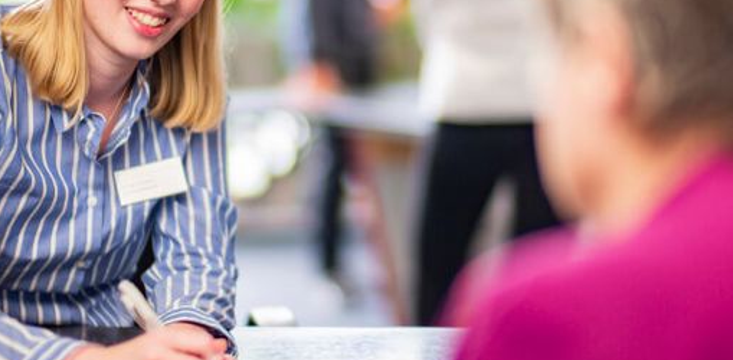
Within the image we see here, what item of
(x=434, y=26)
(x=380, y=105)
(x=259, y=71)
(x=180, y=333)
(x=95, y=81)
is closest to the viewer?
(x=180, y=333)

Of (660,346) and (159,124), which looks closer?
(660,346)

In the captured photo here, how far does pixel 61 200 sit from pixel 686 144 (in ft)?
4.35

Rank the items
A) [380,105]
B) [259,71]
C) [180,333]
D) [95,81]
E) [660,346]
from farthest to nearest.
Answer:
[259,71], [380,105], [95,81], [180,333], [660,346]

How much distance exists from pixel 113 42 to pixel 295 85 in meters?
3.84

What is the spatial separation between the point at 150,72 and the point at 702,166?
1.39 m

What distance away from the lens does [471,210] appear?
13.3 feet

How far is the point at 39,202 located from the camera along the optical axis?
2.14m

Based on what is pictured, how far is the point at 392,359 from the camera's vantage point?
1961 mm

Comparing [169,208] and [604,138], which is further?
[169,208]

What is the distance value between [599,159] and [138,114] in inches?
50.8

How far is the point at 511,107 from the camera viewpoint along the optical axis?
3.96m

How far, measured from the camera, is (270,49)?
7197 mm

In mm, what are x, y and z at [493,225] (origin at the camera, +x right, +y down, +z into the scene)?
(426, 152, 5688)

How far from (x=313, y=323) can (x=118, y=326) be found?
130 inches

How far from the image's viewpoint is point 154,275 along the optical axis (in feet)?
7.25

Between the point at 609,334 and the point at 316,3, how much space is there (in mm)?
5226

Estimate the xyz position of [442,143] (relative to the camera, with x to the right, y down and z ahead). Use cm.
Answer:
(18, -9, 405)

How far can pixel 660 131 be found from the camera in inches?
37.4

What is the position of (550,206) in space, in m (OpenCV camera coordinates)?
(0.43, 0.06, 3.97)

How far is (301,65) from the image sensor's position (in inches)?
237

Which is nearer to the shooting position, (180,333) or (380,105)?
(180,333)

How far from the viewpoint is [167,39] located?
6.95 ft
